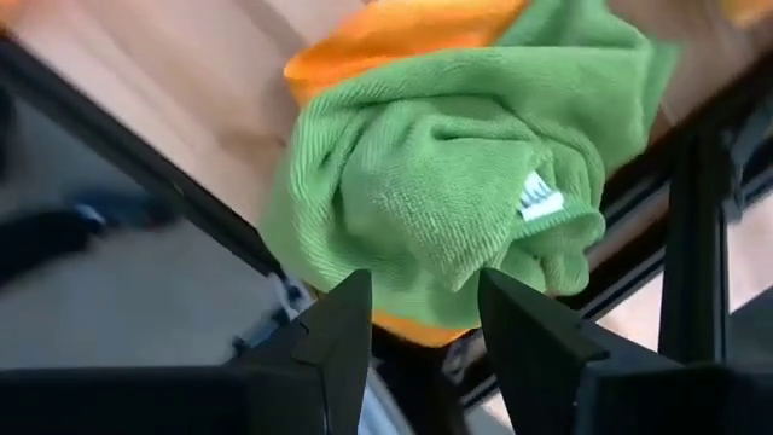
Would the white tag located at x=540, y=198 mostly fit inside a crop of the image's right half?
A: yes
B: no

A

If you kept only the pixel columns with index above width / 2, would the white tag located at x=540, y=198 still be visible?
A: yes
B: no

A

